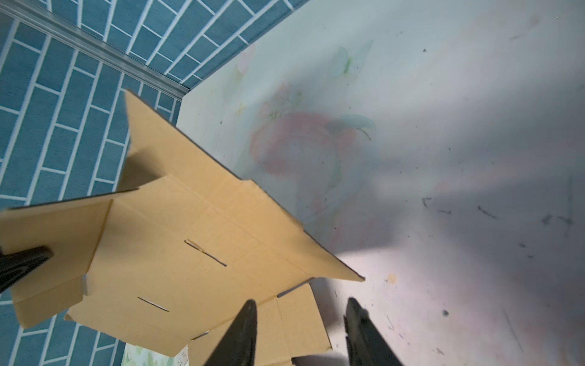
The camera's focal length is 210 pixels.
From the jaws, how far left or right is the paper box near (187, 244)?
0.094m to the left.

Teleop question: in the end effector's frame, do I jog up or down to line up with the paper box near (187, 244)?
Down.

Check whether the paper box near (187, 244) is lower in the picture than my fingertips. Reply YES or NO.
NO.

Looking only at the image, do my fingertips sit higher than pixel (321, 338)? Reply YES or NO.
YES.

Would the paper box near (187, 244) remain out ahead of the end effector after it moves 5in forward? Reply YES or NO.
NO.

